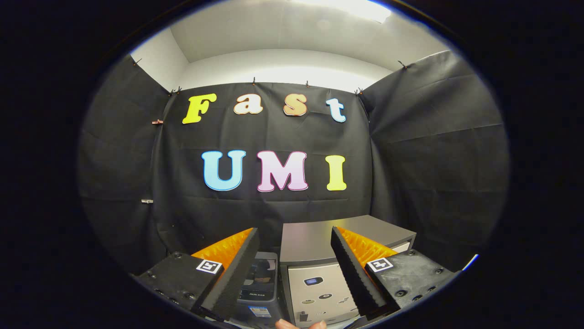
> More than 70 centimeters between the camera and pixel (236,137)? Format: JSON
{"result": true}
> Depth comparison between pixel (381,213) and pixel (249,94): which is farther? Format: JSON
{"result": "pixel (249,94)"}
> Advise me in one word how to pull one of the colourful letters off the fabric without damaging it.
Gently
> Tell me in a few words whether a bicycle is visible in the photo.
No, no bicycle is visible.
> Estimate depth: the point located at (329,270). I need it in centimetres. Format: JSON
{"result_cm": 27.9}
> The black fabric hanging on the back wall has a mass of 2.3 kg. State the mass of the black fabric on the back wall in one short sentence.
The black fabric has a mass of 2.3 kg.
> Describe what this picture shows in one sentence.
A fisheye view shows a two-jawed gripper with orange parts in front of a grey boxy object, with black fabric walls and colourful letters spelling "Fast UMI" behind it.
